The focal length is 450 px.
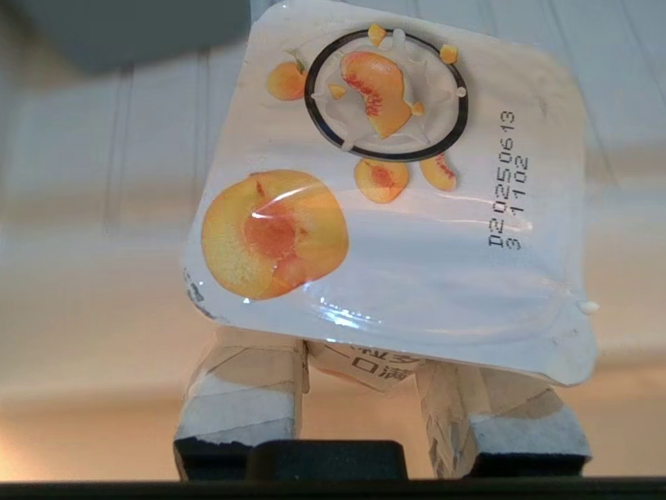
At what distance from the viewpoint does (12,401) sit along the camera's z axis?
0.18 metres

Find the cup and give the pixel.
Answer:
(395, 201)

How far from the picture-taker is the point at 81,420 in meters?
0.18

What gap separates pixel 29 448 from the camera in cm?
17.9

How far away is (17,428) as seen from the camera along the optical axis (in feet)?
0.59
